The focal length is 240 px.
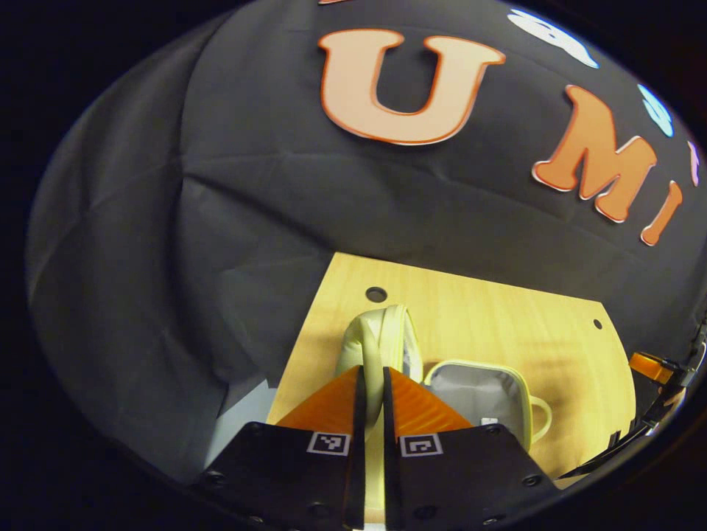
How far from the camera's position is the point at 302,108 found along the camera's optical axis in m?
0.371

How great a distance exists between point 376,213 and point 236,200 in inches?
14.60

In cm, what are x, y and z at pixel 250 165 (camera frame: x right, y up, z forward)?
(-24.7, 26.6, 47.4)

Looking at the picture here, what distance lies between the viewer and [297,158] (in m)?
0.465

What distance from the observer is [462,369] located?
37.7 centimetres

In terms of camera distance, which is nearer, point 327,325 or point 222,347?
point 327,325

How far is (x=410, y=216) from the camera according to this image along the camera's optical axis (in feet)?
1.759

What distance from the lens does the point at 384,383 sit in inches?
4.65

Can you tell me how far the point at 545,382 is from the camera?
1.339ft

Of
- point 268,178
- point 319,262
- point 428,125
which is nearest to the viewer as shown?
point 428,125

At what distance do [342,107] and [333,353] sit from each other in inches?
22.22

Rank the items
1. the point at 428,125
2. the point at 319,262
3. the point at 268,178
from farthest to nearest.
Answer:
the point at 319,262
the point at 268,178
the point at 428,125

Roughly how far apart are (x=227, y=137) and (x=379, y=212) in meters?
0.436

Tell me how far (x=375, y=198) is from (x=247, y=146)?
0.338m

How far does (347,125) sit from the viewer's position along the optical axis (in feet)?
1.310

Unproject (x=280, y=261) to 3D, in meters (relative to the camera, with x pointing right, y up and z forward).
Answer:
(-0.225, 0.015, 0.706)

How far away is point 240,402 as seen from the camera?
947 millimetres

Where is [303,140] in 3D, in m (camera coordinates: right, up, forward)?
(-0.112, 0.301, 0.430)

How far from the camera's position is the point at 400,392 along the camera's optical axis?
10.6 cm

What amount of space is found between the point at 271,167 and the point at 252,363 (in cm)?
93.8

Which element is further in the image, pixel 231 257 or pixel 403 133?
pixel 231 257

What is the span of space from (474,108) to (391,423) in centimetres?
48.6
